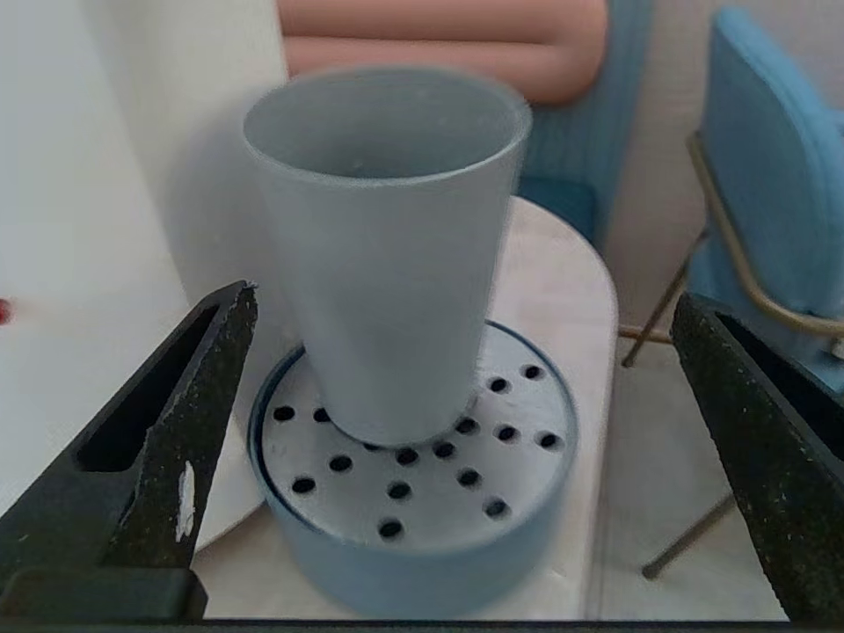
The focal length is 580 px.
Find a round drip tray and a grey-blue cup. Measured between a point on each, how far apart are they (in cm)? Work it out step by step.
Round drip tray: at (417, 521), depth ≈ 18.9 cm
Grey-blue cup: at (386, 143), depth ≈ 19.8 cm
Gap in the image plane ≈ 12.8 cm
Depth gap = 19.8 - 18.9 = 0.9 cm
Distance = √(gap in the image plane² + depth gap²) = √(12.8² + 0.9²) = 12.8 cm
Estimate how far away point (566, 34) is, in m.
0.895
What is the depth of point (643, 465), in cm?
110.3
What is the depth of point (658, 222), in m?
1.111
